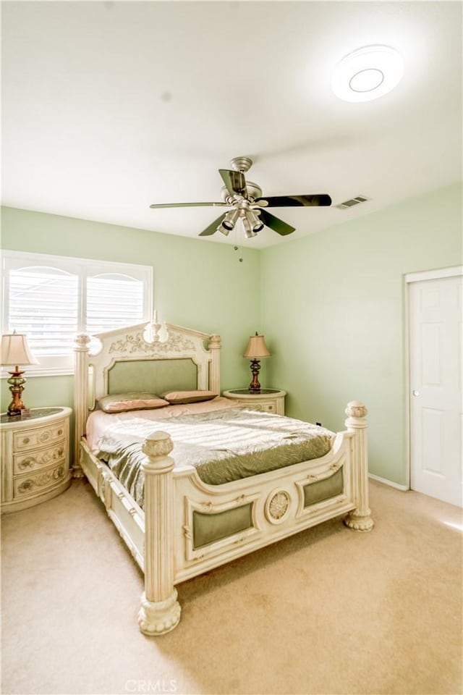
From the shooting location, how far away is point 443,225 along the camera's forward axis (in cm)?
287

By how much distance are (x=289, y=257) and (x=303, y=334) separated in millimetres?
1092

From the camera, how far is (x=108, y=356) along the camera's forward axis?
3.62 m

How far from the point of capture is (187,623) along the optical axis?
5.42ft

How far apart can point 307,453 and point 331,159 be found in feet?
7.07

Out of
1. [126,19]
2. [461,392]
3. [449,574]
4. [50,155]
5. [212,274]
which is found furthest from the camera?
[212,274]

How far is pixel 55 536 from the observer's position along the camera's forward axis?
2.38m

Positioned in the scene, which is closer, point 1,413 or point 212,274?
point 1,413

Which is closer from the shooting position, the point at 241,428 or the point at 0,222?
the point at 241,428

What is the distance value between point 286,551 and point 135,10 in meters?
3.01

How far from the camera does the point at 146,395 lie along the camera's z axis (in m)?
3.57

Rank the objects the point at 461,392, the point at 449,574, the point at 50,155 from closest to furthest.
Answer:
the point at 449,574, the point at 50,155, the point at 461,392

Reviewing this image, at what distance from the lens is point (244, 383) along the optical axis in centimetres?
485

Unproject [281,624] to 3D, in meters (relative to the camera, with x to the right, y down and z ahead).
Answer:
(0.26, 1.41, 1.65)

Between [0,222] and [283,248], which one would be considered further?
[283,248]

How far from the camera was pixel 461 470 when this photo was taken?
2848mm

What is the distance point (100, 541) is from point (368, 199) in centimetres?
370

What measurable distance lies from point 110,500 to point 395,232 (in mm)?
3505

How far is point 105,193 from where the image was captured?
2984mm

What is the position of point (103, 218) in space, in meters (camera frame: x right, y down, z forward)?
(-1.42, -1.43, 3.60)

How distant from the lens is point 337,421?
12.7 ft

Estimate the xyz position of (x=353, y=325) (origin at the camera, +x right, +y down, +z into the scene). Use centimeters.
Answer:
(138, -25, 368)

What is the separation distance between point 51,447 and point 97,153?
2498 mm
